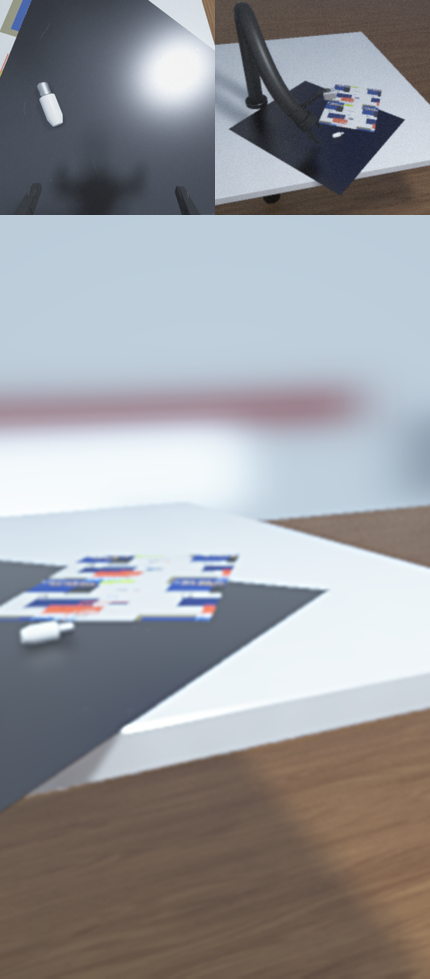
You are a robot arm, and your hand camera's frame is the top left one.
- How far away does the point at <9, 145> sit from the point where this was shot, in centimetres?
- It's about 18.4 centimetres away.
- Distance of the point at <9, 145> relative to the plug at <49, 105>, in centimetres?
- About 5.4 centimetres.
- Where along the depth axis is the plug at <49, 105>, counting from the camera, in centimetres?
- I'd estimate 17.7 centimetres.
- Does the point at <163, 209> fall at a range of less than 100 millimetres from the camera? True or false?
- false
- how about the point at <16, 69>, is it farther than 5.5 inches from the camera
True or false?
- true
